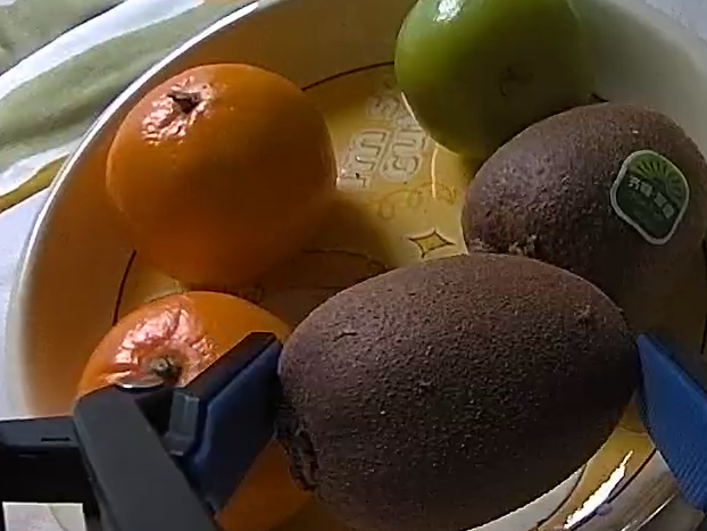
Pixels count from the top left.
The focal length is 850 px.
1. Can I get the width of the kiwi at (439, 390)? In centimetres, please.
approximately 5.8 cm
2. Can you tell how far the kiwi at (439, 390) is from the camera? In centimetres, please.
approximately 12.1 cm
3. What's the spatial distance between the bowl at (325, 36) and the kiwi at (439, 390)? In centimetres, please.
approximately 16.5 cm
